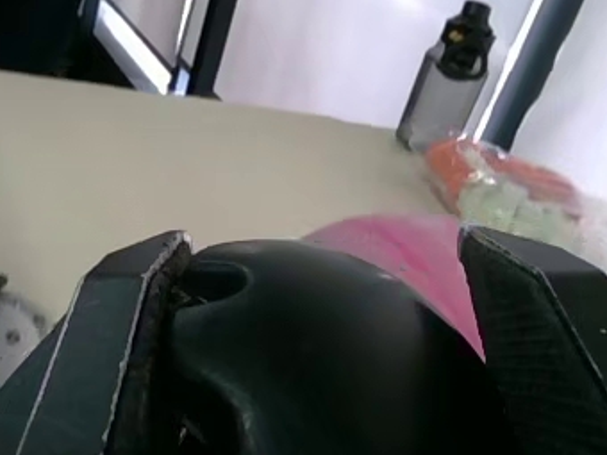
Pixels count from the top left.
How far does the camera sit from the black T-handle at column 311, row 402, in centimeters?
7.0 centimeters.
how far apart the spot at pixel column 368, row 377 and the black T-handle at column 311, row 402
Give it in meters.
0.007 meters.
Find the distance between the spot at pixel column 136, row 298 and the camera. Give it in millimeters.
73 millimeters.
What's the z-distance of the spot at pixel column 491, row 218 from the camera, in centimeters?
71.1 centimeters.
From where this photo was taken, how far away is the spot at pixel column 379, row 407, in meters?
0.072 meters.
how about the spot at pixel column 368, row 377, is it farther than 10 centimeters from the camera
No.
